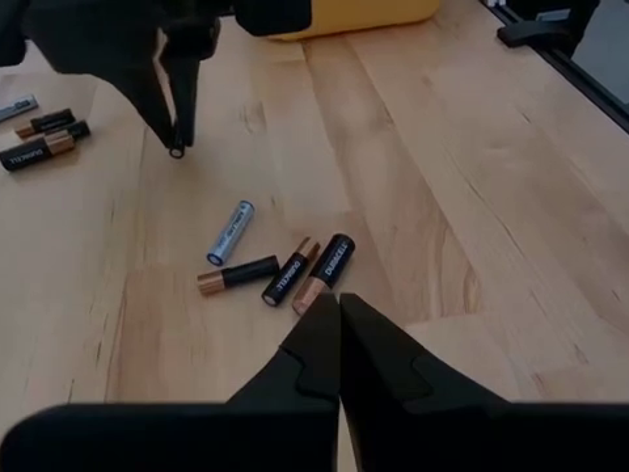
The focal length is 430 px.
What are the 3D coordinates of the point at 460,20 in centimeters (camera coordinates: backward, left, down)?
(-41.7, -14.1, -20.9)

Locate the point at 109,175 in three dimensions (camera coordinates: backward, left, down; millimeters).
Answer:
(-284, 141, -42)

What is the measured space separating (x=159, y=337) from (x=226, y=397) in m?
0.047

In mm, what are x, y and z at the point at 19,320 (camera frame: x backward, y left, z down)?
(-212, 154, 44)

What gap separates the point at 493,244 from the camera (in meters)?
0.239

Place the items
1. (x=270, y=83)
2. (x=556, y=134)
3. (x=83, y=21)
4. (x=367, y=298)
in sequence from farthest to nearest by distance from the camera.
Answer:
(x=270, y=83) → (x=556, y=134) → (x=367, y=298) → (x=83, y=21)

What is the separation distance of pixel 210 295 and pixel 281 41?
281 millimetres

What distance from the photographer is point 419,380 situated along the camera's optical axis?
0.064 m

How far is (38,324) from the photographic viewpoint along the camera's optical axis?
0.691 ft

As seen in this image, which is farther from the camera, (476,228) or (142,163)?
(142,163)

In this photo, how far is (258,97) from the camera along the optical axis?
0.340m

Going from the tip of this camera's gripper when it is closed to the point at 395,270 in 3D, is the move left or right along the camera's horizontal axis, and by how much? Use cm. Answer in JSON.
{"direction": "right", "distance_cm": 3.8}

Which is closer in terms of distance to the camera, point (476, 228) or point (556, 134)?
point (476, 228)

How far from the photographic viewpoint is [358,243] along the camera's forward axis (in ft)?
0.789

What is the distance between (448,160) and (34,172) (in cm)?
28.6

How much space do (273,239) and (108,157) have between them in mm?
147

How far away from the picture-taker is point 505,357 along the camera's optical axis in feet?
0.642

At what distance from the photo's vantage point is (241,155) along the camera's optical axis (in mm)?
294

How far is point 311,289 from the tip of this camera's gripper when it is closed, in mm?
98

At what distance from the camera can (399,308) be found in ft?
0.699

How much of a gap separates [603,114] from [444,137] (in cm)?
11.9

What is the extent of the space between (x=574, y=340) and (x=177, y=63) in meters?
0.244

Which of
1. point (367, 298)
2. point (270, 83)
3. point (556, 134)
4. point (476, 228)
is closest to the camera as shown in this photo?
point (367, 298)

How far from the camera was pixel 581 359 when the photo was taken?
0.638 ft

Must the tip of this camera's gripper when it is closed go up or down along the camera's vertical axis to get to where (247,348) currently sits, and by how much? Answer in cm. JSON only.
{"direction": "down", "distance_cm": 3.3}

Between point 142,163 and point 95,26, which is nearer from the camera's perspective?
point 95,26

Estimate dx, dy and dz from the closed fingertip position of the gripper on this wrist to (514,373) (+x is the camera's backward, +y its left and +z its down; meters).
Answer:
(-0.081, -0.084, 0.041)
